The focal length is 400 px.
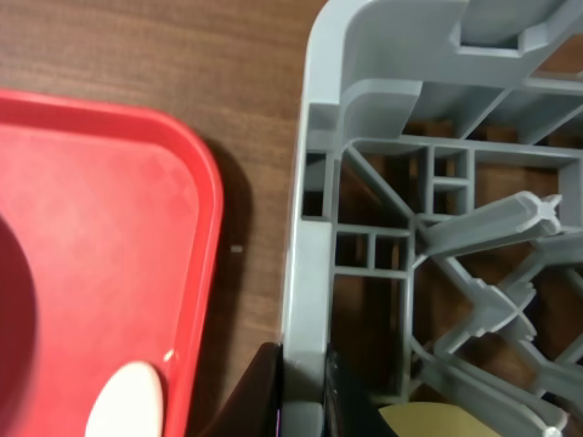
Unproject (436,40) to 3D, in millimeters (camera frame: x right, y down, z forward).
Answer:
(47, -58, 126)

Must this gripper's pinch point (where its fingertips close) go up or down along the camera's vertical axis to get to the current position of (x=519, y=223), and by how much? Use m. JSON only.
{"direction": "up", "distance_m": 0.033}

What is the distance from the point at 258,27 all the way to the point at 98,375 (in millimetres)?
196

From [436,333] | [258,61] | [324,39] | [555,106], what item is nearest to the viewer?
[324,39]

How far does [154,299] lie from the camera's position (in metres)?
0.190

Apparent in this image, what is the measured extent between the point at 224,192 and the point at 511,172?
14.4 cm

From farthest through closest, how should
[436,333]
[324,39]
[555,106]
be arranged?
1. [436,333]
2. [555,106]
3. [324,39]

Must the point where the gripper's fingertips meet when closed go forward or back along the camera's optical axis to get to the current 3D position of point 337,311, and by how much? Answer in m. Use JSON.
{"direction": "forward", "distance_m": 0.092}

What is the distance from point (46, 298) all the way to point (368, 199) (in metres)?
0.164

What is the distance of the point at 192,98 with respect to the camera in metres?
0.211

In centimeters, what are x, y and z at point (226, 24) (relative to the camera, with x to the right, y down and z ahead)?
(-3.6, -10.7, 21.8)

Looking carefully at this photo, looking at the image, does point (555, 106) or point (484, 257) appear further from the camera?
point (484, 257)

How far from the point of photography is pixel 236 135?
0.206 m

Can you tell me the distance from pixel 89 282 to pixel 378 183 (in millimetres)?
146

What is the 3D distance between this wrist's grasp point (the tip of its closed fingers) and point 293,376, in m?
0.011

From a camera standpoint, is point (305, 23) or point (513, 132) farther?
point (305, 23)

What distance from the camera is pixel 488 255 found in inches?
7.46

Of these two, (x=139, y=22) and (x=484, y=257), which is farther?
(x=139, y=22)

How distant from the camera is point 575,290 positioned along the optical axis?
0.180m

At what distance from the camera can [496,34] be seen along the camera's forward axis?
0.415 ft

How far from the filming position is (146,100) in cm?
21.1

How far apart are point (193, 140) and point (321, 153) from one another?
109 millimetres

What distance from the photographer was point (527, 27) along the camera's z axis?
0.407 ft

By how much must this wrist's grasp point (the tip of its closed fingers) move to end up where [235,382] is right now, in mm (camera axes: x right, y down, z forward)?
(-28, 42, 90)

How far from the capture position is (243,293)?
0.628 ft

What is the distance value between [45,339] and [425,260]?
18.6 cm

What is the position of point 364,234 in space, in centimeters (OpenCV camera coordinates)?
(3.2, 0.7, 17.3)
